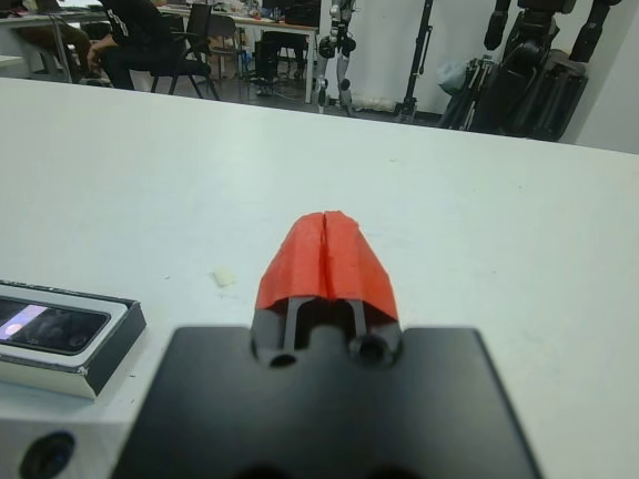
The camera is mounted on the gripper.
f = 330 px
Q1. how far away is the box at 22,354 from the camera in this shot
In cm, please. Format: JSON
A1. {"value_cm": 15.2}

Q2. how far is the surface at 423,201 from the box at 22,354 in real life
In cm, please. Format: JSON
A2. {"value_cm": 34.9}

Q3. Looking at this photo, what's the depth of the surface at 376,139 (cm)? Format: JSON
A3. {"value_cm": 54.0}

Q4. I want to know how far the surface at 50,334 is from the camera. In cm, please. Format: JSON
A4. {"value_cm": 16.3}

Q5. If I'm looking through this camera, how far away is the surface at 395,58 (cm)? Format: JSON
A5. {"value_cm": 284.7}

